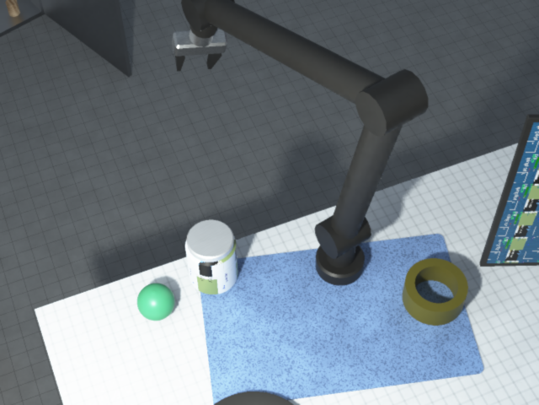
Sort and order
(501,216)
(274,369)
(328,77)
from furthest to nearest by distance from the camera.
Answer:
(274,369) → (501,216) → (328,77)

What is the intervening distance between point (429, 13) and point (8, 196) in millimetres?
1514

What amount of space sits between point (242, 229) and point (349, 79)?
137.2cm

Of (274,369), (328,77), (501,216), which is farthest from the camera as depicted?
(274,369)

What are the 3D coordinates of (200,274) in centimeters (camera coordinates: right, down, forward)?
(-12.0, 12.6, 164.1)

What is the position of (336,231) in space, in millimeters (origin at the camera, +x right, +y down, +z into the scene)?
(114, 50, 1597)

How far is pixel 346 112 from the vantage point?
9.575 feet

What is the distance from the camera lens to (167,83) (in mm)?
2995

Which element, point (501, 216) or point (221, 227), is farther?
point (221, 227)

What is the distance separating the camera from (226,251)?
160.6 centimetres

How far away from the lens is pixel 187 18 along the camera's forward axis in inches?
66.64

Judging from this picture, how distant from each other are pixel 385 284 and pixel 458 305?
0.146 m

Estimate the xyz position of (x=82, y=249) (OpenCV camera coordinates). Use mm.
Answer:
(-524, 131, 2620)

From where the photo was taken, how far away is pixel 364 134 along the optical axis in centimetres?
134.3

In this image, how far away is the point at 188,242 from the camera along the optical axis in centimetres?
161.6

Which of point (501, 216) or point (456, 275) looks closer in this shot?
point (501, 216)

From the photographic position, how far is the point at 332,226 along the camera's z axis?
160.3cm

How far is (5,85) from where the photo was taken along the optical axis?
9.821ft

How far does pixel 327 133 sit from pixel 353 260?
1.220 meters

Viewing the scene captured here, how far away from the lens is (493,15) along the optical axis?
3177 mm

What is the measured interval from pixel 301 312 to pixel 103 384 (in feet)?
1.206

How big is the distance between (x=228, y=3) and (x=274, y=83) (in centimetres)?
139.3
